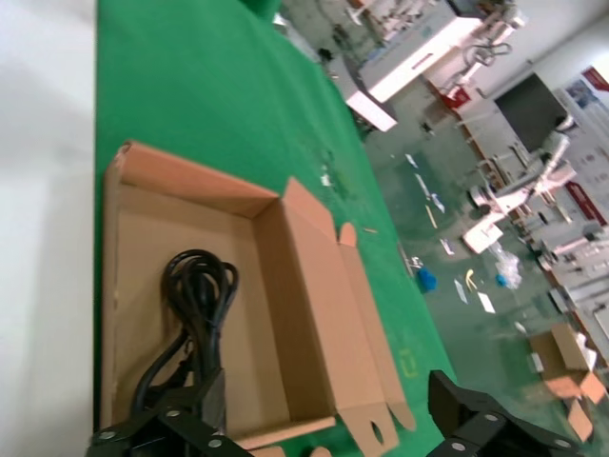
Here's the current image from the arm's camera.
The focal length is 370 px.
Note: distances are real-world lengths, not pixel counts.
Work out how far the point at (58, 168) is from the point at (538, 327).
~518 centimeters.
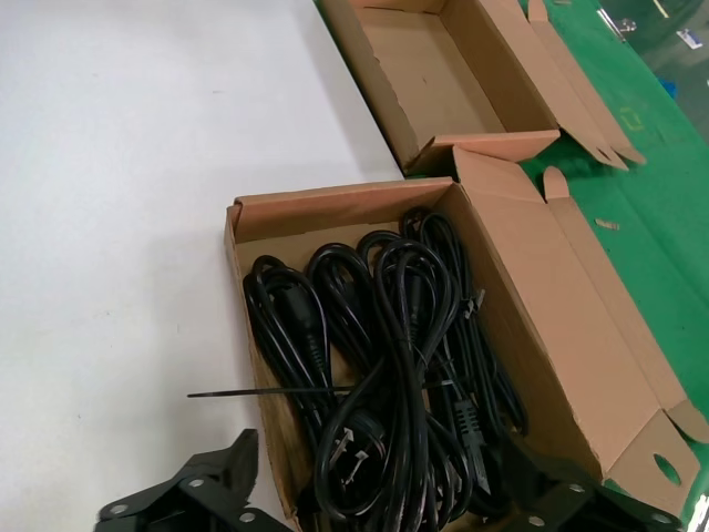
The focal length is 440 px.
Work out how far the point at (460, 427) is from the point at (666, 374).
~28 centimeters.
